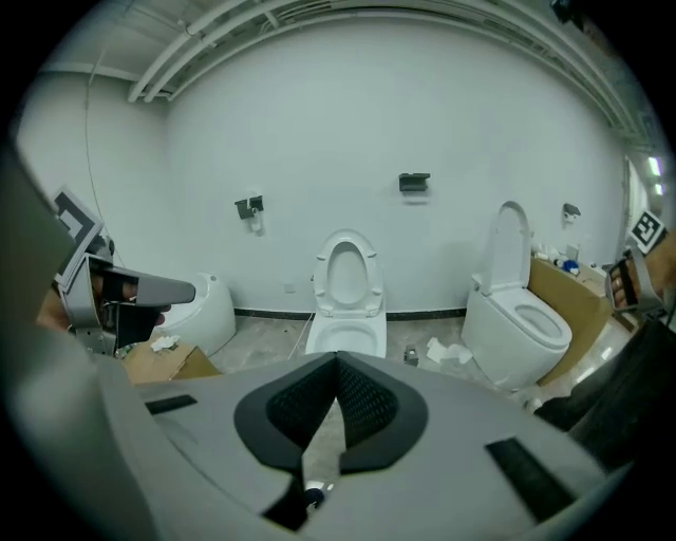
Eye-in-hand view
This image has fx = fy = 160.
Question: How far is point (211, 296) from where the picture was taken, in centimeters? Number only.
Answer: 102.7

Question: How far into the scene is point (379, 406), counting from the camera, in centimeters? Number only.
Answer: 6.3

Question: How long would a straight line from point (227, 368) to point (372, 303) be, in centimeters? Number only.
Answer: 114.1

Question: At what distance from the camera does point (377, 166) appear, in centimeters? Number only.
Answer: 86.0

Question: Say which is more distant from the camera: point (372, 303) or point (293, 386).
Answer: point (372, 303)

Question: Give the depth of point (454, 340) relative to the camera. Report lengths in centimeters. Number only.
Answer: 96.1

Question: From this vantage point, how far off is point (227, 368), in centimeters? Number only.
Answer: 92.7

